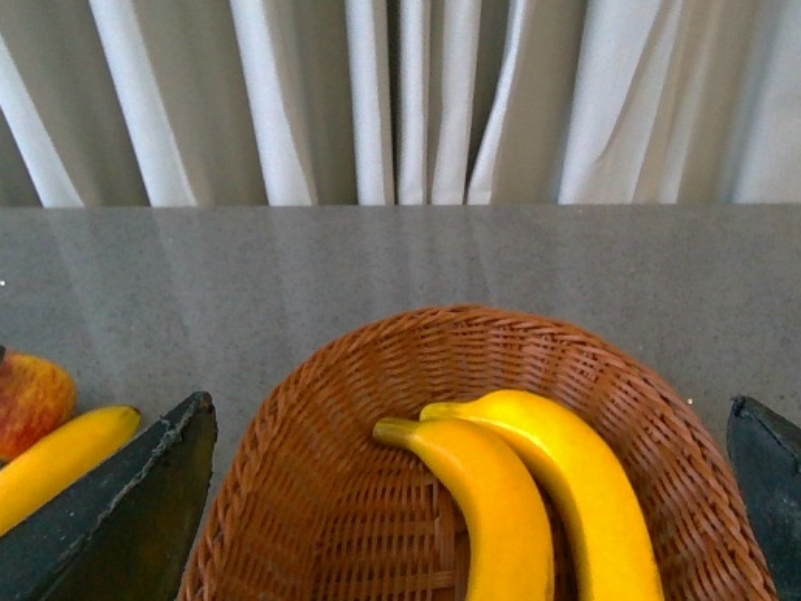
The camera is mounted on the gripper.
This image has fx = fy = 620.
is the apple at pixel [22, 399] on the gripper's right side No.
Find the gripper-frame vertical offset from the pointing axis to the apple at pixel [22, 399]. Down 175 millimetres.
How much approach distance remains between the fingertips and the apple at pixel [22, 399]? About 198 millimetres.
